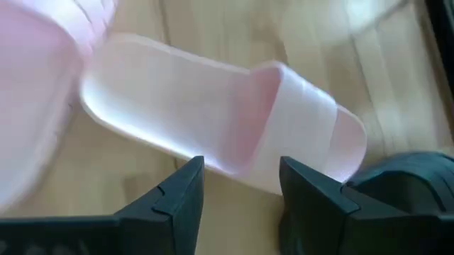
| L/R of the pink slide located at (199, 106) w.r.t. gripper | left |
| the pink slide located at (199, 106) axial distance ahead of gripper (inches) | 4.3 |
